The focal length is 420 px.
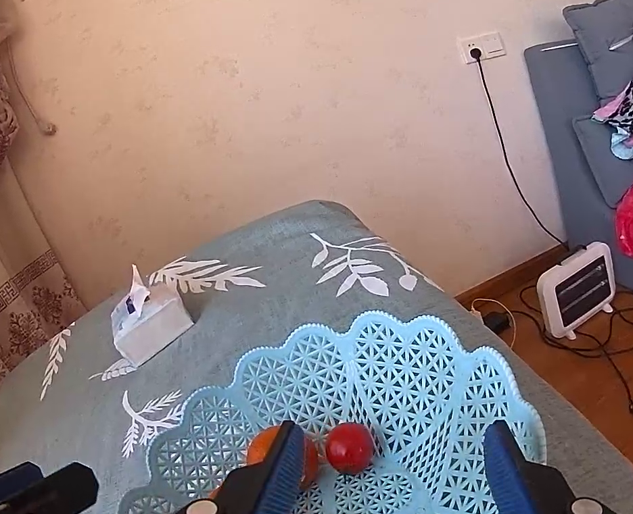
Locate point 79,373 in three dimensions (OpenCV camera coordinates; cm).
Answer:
(-34.9, 14.8, 51.4)

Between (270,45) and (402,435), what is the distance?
1.217m

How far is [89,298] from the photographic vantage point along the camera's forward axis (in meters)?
1.250

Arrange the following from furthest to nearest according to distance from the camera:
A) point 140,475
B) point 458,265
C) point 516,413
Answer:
point 458,265 > point 140,475 > point 516,413

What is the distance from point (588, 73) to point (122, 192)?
5.223 feet

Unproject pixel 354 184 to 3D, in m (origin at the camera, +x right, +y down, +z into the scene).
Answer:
(0.115, -0.232, 1.305)

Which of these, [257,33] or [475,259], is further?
[475,259]

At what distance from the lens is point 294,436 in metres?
0.109

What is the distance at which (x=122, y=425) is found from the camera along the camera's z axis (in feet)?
1.152

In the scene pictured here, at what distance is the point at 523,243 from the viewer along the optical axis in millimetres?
1466

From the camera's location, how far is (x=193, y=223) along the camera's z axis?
4.122 feet

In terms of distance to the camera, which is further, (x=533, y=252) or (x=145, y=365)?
(x=533, y=252)

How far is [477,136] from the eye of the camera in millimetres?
1321

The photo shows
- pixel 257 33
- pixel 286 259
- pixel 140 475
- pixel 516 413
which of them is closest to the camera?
pixel 516 413

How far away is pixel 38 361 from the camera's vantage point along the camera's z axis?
0.613m

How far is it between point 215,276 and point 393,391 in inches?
16.51

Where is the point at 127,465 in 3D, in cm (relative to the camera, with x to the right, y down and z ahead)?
(-16.9, 16.5, 29.7)

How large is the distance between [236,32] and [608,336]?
1.479 m

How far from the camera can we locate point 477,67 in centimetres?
124.7

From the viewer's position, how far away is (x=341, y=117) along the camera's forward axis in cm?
124.0

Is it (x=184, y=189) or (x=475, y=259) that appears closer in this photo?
(x=184, y=189)

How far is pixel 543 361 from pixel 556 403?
110.8 cm

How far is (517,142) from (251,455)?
1.469 m
